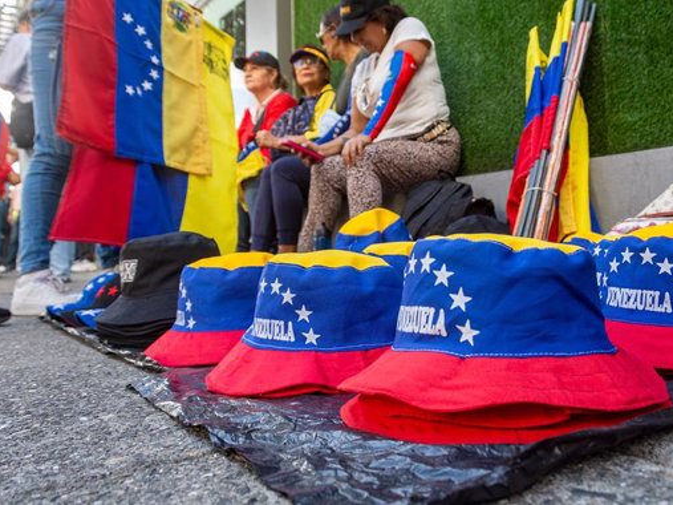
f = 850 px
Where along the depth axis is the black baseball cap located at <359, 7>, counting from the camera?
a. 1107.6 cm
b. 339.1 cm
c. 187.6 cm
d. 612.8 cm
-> b. 339.1 cm
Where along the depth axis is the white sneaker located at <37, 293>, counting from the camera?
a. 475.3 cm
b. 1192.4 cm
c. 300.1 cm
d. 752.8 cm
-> c. 300.1 cm
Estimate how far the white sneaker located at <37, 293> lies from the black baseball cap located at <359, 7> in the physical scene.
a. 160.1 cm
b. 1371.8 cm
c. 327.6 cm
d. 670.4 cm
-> a. 160.1 cm
